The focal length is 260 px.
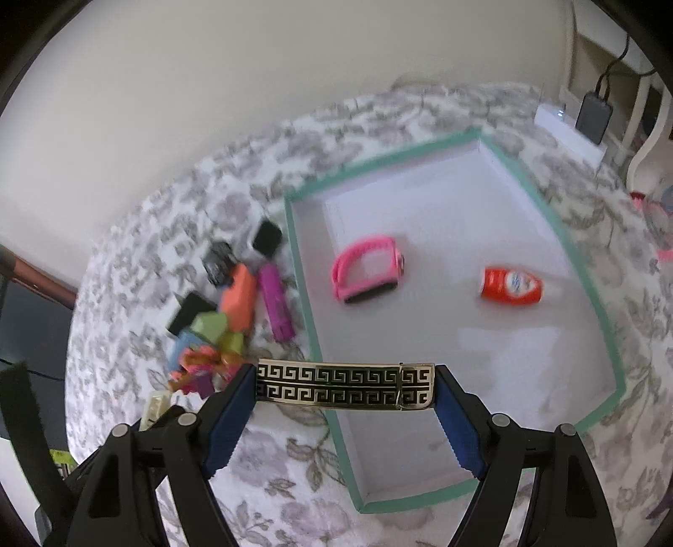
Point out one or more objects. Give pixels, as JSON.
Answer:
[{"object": "teal-rimmed tray", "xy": [303, 269]}, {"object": "pink band", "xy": [366, 269]}, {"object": "gold key-pattern bracelet", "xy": [345, 387]}]

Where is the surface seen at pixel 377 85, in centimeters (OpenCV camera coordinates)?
(6.3, -36.5, 33.4)

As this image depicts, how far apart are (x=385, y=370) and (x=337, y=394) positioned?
0.022m

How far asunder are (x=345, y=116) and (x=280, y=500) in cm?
48.0

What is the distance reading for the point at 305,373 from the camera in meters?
0.106

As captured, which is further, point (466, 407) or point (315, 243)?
point (315, 243)

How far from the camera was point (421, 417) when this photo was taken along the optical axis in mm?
170

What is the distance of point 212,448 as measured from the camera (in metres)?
0.060

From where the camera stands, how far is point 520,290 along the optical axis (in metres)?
0.158

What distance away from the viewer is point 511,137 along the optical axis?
0.229 m

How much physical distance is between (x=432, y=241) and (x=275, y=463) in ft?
0.791

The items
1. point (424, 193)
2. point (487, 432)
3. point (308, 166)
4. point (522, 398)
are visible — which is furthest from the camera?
point (308, 166)

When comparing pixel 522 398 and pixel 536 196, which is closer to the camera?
pixel 522 398

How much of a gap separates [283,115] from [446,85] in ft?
0.955

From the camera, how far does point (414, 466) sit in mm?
157

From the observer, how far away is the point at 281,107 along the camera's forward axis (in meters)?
0.363

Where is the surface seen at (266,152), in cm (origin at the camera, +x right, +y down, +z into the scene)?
(-11.4, -22.0, 34.2)

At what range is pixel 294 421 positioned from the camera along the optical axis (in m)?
0.199
